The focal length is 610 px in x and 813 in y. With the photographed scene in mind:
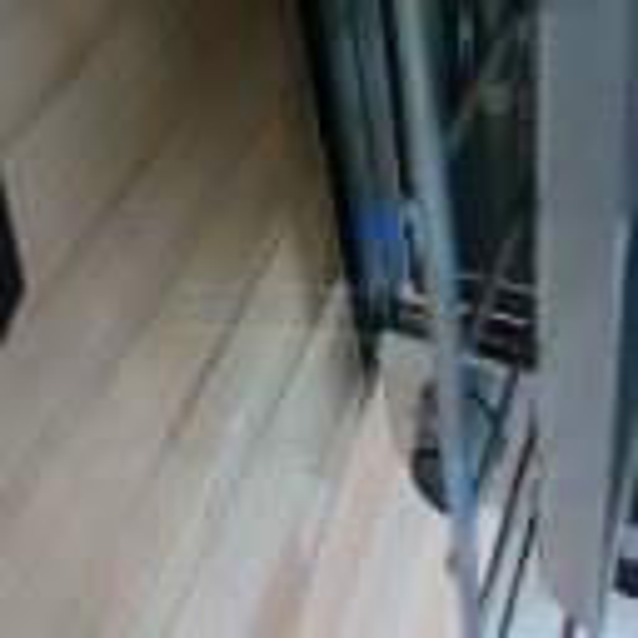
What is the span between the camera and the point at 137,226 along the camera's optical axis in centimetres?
14.6

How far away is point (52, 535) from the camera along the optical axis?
0.445ft

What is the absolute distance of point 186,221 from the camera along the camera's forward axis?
16.2 cm

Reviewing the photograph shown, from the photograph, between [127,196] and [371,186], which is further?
[371,186]

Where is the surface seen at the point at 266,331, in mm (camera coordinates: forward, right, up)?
(204, -18, -4)

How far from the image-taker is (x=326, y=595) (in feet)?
0.94

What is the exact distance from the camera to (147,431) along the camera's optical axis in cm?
15.9

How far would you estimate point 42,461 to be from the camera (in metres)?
0.13

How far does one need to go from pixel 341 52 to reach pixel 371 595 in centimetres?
23.1

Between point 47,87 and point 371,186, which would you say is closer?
point 47,87

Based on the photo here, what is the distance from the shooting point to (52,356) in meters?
0.13

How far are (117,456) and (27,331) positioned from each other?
0.04m

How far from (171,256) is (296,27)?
7.6 centimetres

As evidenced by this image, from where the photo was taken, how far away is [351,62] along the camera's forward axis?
200 millimetres

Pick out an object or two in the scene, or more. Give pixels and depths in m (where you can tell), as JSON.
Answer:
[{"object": "wooden table", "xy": [176, 326], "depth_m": 0.164}, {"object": "blue band", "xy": [371, 221]}]

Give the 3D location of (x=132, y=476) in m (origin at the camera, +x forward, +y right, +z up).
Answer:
(0.156, -0.047, -0.030)

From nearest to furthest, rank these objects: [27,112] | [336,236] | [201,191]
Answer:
1. [27,112]
2. [201,191]
3. [336,236]

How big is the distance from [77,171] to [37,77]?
0.053 feet
